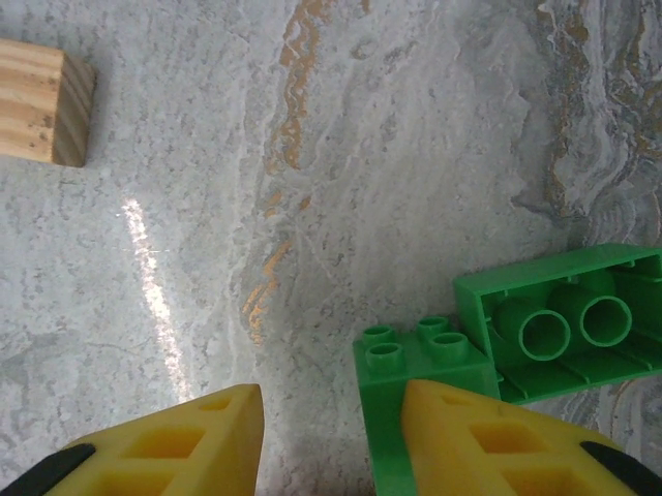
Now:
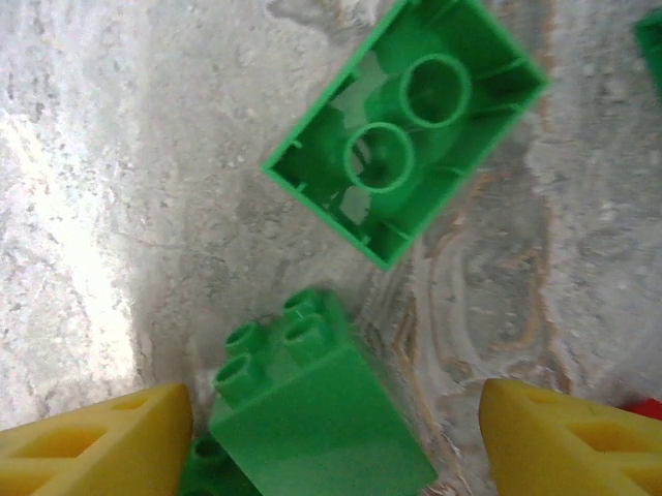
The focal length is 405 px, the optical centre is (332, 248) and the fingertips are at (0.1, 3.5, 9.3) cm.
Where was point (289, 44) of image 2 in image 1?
[523, 225]
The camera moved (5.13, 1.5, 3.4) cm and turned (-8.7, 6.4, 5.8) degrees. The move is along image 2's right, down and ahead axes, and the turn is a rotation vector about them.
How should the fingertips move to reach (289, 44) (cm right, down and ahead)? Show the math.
Same point in image 1: (523, 225)
Lens distortion: small
With the camera's turn undone = (523, 225) rotated by (8.7, -6.4, -5.8) degrees = (468, 148)
Parallax in x = 468 − 289 = 179 px
Pixels from centre = 468 − 332 = 136 px
Depth = (focal length × move right − pixels from centre × move ahead) / parallax = (405 × 5.13 − 136 × 3.4) / 179 = (2077.65 − 462.4) / 179 = 1615.25 / 179 = 9.0 cm
Right of the camera = (x − centre x) × depth / focal length = (289 − 332) × 9.0 / 405 = -1.0 cm
Down from the camera = (y − centre y) × depth / focal length = (44 − 248) × 9.0 / 405 = -4.5 cm
From the fingertips = (right, down, depth) − fingertips = (-1.0, -4.5, 9.0) − (0.1, 3.5, 9.3) = (-1.1, -8.0, -0.3) cm
Between the fingers? no
